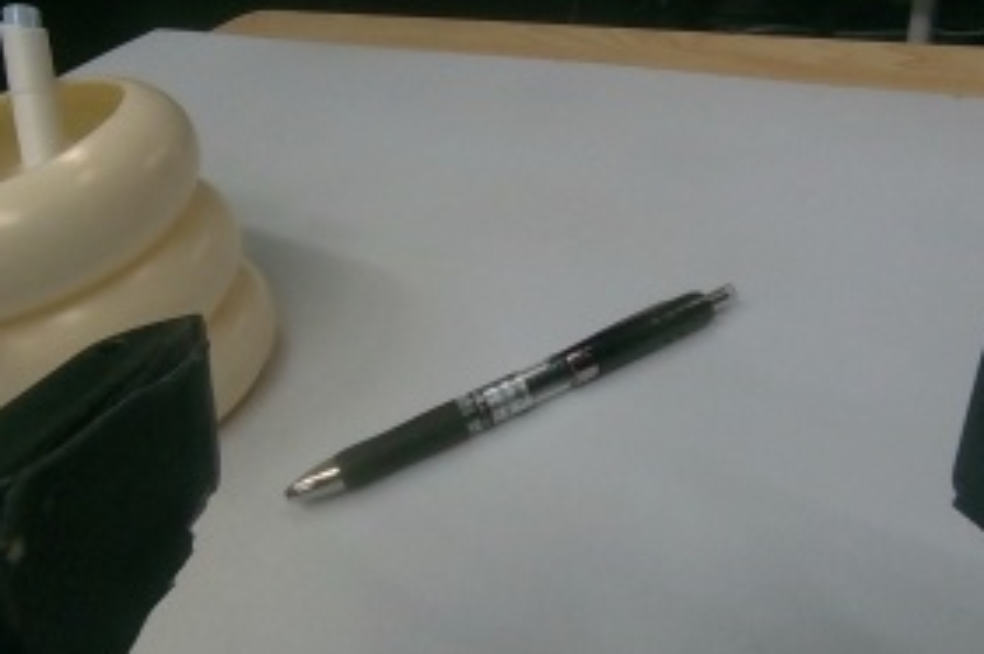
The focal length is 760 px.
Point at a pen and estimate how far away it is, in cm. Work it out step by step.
Location: (670, 320)
Edges: (289, 498), (733, 291)
Span in the image = √((733 − 289)² + (498 − 291)²) = 490 px
Physical span ≈ 14.9 cm
Depth = focal length × physical span / span in the image = 760 × 14.9 / 490 = 23.1 cm
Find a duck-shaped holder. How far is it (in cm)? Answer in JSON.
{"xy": [8, 260], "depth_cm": 18.4}
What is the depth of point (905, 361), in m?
0.22
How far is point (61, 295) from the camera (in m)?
0.20
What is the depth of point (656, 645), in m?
0.17
